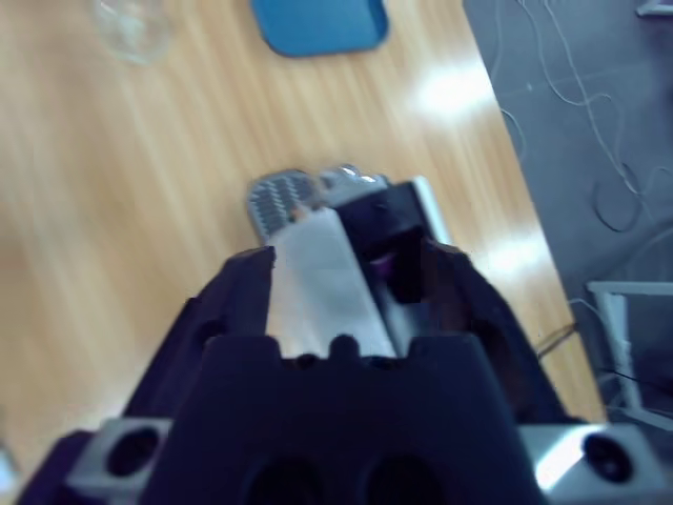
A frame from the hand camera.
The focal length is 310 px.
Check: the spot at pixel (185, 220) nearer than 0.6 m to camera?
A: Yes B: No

A

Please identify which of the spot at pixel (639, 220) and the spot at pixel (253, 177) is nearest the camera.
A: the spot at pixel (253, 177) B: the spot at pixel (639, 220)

A

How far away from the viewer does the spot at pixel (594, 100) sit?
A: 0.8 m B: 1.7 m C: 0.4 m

B

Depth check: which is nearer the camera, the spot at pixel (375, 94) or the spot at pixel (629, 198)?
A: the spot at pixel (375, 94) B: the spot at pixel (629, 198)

A

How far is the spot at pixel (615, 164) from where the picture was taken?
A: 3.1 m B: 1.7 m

B

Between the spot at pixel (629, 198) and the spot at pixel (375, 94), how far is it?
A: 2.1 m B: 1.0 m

A

